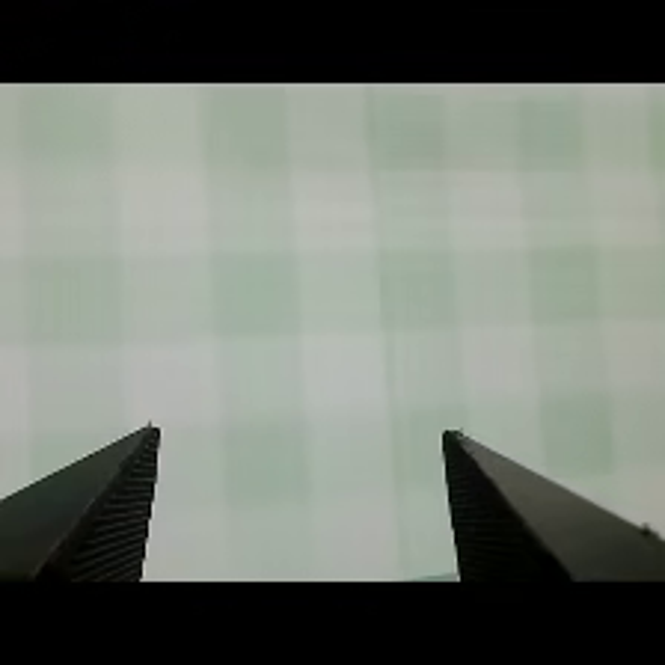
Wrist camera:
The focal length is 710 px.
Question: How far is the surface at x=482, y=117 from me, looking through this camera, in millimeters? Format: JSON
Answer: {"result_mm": 364}

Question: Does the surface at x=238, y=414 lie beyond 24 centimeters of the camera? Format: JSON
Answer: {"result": true}

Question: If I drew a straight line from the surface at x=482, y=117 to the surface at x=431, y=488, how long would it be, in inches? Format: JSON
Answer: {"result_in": 7.4}

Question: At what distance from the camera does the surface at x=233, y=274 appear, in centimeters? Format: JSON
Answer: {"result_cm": 32.8}

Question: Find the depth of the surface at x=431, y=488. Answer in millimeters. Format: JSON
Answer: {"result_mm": 340}

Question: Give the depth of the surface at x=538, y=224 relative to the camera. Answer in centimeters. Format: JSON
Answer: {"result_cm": 36.7}

